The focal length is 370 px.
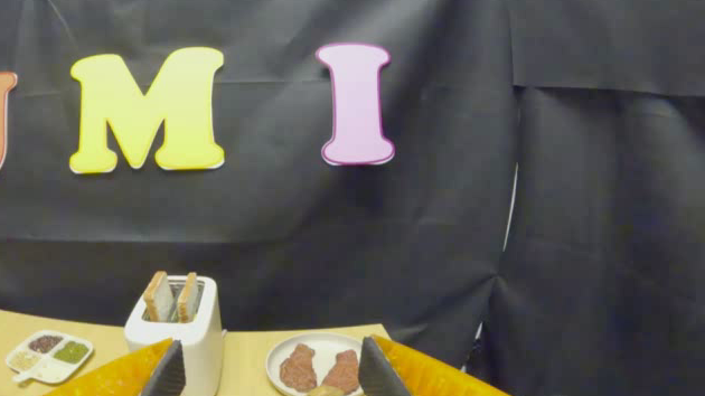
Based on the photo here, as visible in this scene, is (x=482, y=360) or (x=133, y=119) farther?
(x=482, y=360)

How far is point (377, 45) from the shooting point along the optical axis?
0.814 meters

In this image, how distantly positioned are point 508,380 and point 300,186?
2.940 feet

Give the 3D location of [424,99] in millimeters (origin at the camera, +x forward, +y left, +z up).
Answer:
(875, -194, 281)

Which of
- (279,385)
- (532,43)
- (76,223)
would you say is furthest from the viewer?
(532,43)

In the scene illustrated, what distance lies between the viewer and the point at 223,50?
2.357ft

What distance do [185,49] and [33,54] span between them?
1.307 ft

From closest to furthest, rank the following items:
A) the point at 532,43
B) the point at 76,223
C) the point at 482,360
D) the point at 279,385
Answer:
the point at 279,385 → the point at 76,223 → the point at 532,43 → the point at 482,360

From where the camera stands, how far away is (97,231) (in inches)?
25.85

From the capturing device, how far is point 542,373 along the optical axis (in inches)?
30.63

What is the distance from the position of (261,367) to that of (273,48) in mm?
766

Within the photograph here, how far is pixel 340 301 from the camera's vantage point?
2.878 ft

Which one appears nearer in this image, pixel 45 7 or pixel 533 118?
pixel 45 7

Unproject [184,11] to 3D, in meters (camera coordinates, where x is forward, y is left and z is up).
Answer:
(0.671, 0.361, 0.508)

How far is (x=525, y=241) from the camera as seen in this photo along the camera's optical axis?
92.5 centimetres

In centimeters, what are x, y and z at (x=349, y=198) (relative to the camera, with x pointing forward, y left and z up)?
(83.9, 0.6, -0.1)

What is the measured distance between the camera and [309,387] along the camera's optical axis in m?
0.510

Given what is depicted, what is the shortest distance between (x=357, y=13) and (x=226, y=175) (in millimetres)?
565

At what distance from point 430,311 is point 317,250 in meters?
0.411

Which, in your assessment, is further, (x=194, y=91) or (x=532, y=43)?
(x=532, y=43)

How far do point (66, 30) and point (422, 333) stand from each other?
1330 mm

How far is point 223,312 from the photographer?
78.1 cm

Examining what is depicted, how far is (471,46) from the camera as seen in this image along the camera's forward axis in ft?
2.955
